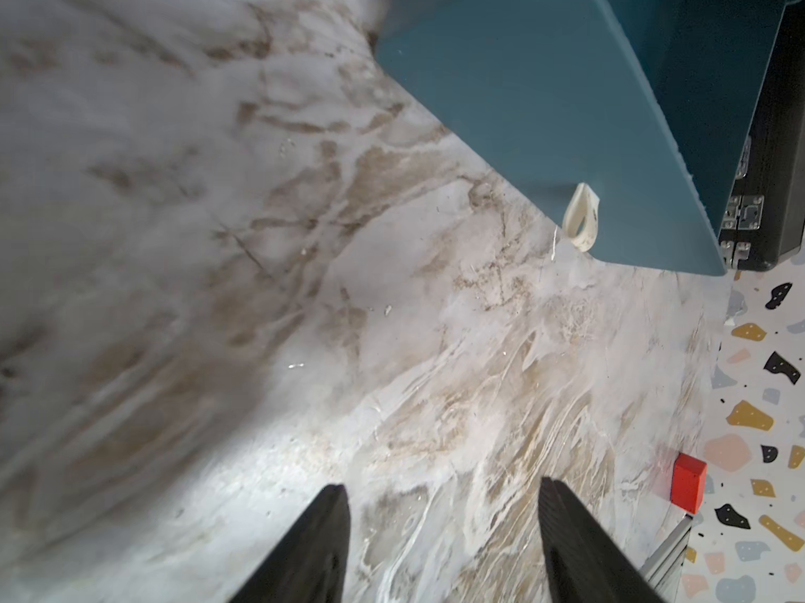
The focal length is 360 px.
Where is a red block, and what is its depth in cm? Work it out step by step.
Location: (690, 469)
Edge pixels: (685, 509), (691, 457)
Size in the image = √((691 - 685)² + (509 - 457)²) = 52 px
Physical size ≈ 6.5 cm
Distance from the camera = focal length · physical size / size in the image = 360 · 6.5 / 52 = 45.0 cm
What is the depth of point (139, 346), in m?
0.085
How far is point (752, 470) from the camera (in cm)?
54.2
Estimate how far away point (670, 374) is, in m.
0.382
